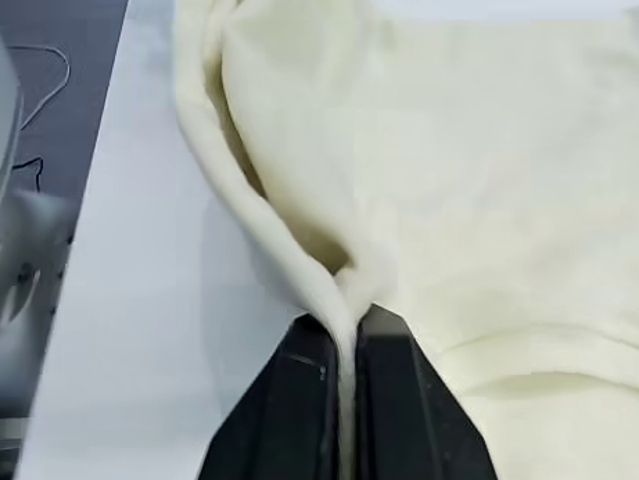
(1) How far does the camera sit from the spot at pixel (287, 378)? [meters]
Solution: 0.065m
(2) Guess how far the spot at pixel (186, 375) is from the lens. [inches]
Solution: 6.1in
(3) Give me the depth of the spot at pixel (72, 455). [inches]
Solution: 5.6in
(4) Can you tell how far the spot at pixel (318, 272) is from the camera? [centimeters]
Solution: 8.2cm
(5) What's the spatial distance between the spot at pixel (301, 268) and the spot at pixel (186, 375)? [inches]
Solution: 3.8in
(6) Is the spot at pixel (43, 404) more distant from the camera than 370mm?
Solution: no
